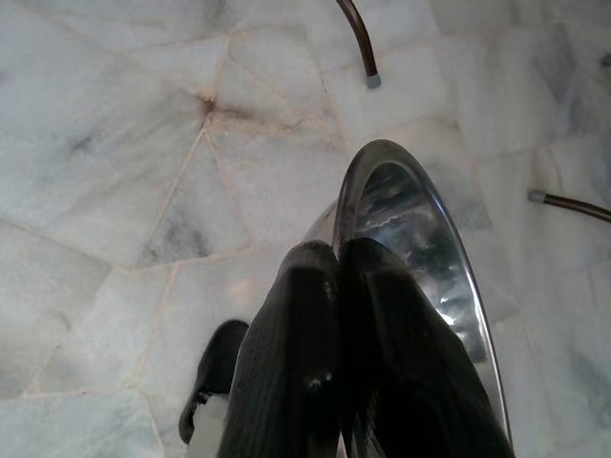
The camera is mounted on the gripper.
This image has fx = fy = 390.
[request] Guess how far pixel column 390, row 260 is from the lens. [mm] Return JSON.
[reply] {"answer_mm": 84}
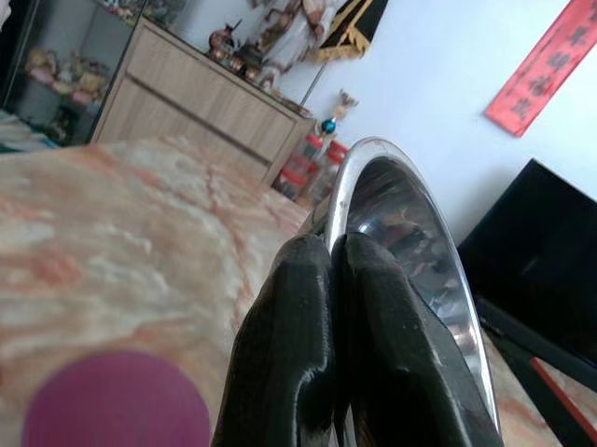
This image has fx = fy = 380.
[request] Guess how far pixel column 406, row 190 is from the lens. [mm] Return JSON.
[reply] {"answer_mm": 183}
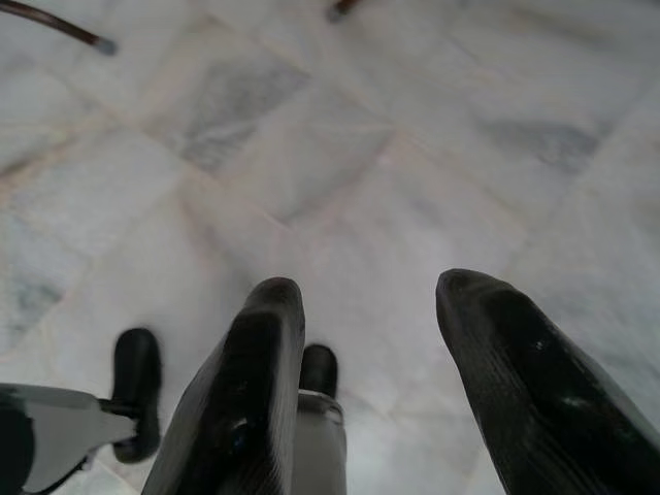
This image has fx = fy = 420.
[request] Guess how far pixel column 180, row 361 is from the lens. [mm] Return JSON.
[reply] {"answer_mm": 654}
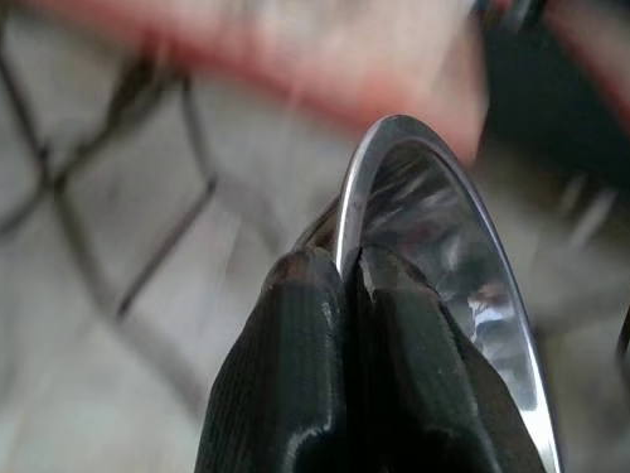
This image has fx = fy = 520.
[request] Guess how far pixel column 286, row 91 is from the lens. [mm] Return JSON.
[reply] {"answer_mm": 277}
